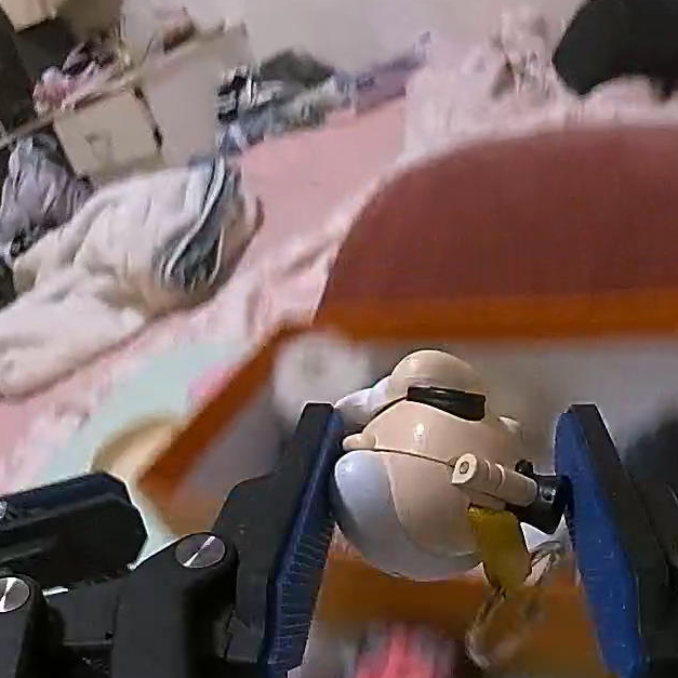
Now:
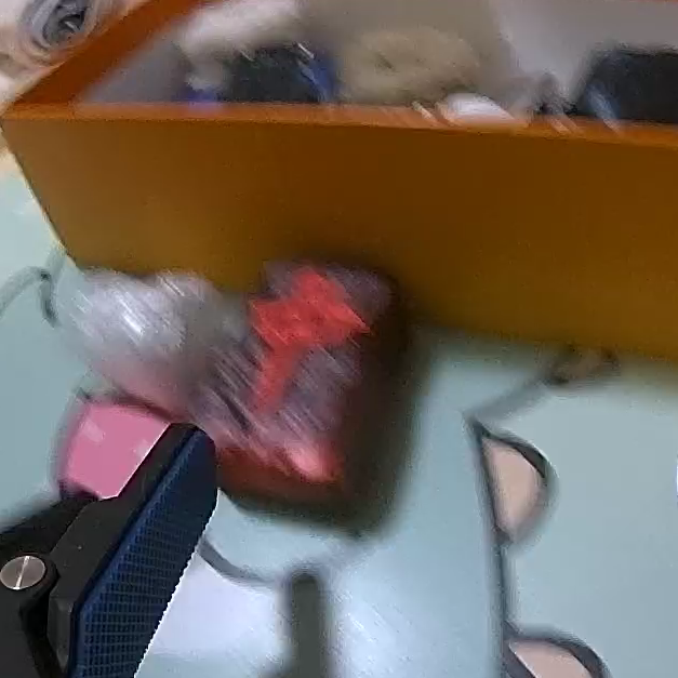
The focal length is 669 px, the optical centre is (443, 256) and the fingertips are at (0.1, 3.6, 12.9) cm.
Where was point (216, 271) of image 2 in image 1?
[330, 615]
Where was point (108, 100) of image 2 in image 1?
[214, 477]
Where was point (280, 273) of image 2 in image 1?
[376, 633]
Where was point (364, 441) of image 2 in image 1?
out of view
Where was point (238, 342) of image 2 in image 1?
out of view
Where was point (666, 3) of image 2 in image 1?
out of view
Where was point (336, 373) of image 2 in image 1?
out of view
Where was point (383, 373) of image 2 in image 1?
out of view
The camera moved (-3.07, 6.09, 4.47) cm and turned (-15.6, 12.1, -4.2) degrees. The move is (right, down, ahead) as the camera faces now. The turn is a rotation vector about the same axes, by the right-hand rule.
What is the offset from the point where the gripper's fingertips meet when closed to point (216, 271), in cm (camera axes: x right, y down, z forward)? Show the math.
Same point in image 1: (330, 615)
Lens distortion: too large to triangulate
Depth ≈ 19.2 cm
Right of the camera ≈ -6.8 cm
Down from the camera ≈ 0.5 cm
Offset = (right, down, depth) − fingertips = (-6.8, 0.5, 19.2) − (0.1, 3.6, 12.9) = (-6.9, -3.1, 6.3) cm
Between the fingers? no
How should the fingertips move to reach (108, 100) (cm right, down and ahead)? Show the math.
Same point in image 1: (214, 477)
Lens distortion: too large to triangulate
Depth ≈ 22.5 cm
Right of the camera ≈ -12.7 cm
Down from the camera ≈ -5.9 cm
Offset = (right, down, depth) − fingertips = (-12.7, -5.9, 22.5) − (0.1, 3.6, 12.9) = (-12.8, -9.5, 9.6) cm
Between the fingers? no
